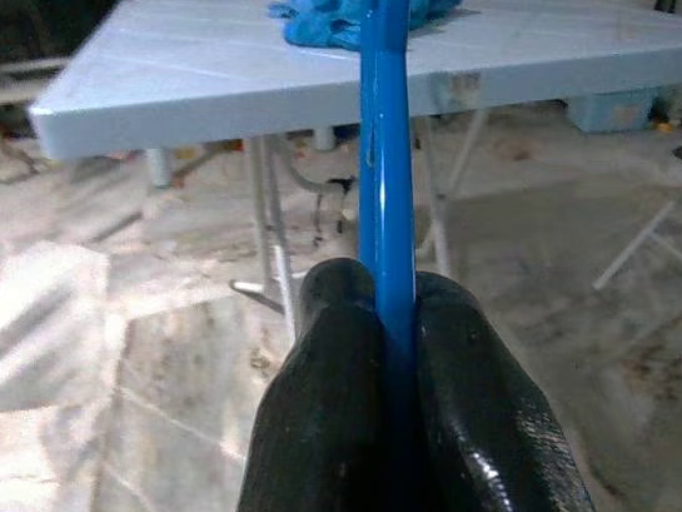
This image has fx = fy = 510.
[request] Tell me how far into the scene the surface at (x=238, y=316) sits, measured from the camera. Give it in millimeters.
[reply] 1286
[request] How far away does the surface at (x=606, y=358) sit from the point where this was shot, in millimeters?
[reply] 1092
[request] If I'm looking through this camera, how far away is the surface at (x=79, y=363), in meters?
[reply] 1.187
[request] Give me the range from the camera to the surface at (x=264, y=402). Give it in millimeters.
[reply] 68
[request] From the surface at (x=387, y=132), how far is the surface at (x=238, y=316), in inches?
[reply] 48.6
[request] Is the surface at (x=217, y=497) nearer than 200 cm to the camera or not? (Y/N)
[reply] Y
